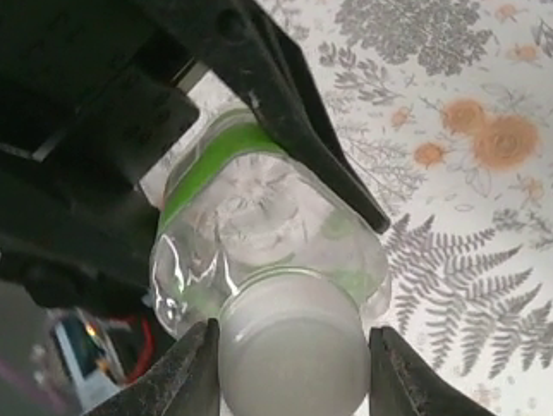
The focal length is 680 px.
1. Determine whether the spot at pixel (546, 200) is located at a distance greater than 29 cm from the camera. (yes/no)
yes
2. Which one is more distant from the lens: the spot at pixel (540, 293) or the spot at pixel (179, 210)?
the spot at pixel (540, 293)
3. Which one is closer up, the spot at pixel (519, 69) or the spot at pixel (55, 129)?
the spot at pixel (55, 129)
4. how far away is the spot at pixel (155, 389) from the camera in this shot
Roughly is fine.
10 cm
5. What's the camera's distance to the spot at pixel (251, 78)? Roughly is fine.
19 cm
